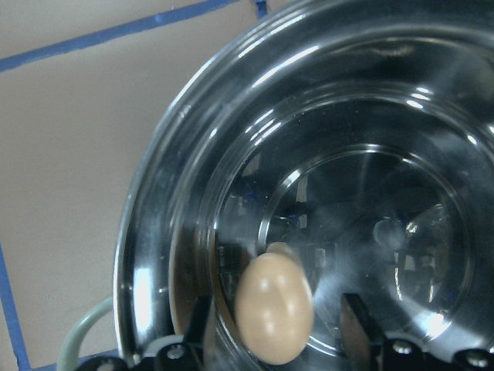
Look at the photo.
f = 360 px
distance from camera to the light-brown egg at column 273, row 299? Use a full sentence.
From the viewpoint of this photo, the light-brown egg at column 273, row 299 is 18.7 cm away.

